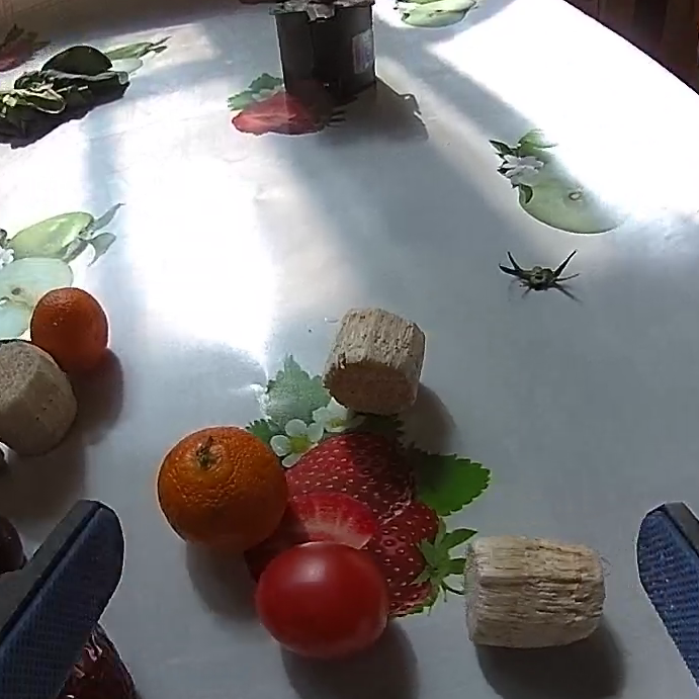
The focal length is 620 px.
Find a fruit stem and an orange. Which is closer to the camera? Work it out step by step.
Fruit stem: at (537, 272), depth ≈ 23.6 cm
Orange: at (221, 488), depth ≈ 15.1 cm
Comparison: 15.1 < 23.6
Answer: orange
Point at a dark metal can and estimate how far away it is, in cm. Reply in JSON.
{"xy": [325, 48], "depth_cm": 33.0}
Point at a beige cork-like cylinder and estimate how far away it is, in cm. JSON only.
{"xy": [534, 591], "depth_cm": 12.9}
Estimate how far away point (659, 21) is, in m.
1.123
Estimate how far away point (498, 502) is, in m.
0.173
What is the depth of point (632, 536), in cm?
16.0
